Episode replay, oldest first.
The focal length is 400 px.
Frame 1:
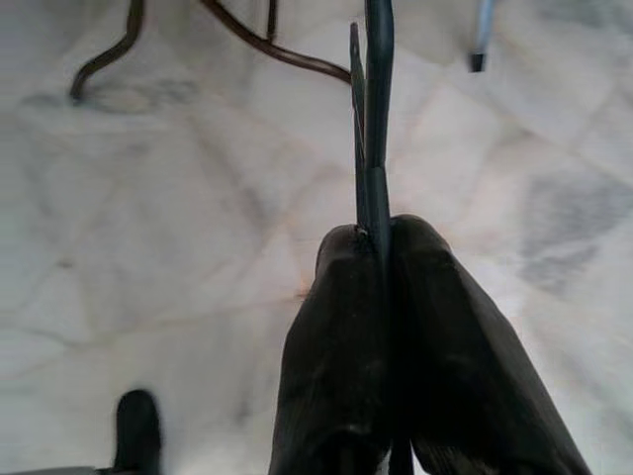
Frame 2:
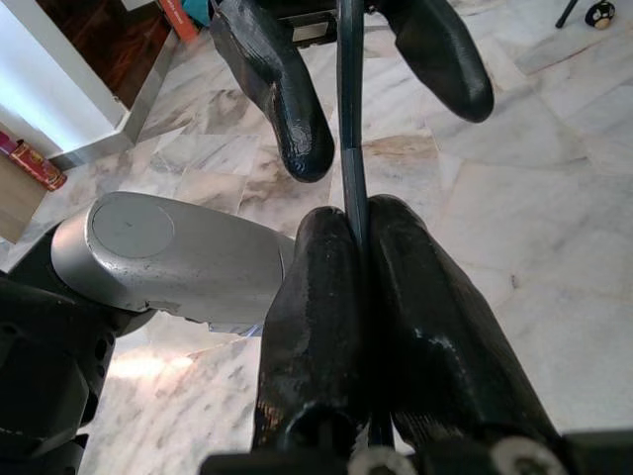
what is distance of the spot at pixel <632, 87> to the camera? 0.948 m
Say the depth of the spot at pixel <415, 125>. 1.189 m
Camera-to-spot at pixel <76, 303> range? 0.232 m
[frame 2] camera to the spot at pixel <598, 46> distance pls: 1.085 m
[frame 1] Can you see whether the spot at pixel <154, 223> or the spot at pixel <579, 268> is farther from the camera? the spot at pixel <154, 223>
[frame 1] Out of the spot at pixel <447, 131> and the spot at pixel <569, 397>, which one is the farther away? the spot at pixel <447, 131>
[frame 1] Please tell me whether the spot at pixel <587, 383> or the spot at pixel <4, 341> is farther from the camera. the spot at pixel <4, 341>
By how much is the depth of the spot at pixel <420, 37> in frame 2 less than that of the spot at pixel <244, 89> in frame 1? 0.668 m
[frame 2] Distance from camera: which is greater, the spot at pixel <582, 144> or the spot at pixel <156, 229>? the spot at pixel <582, 144>
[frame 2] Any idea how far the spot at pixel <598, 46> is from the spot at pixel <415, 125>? 0.517 m
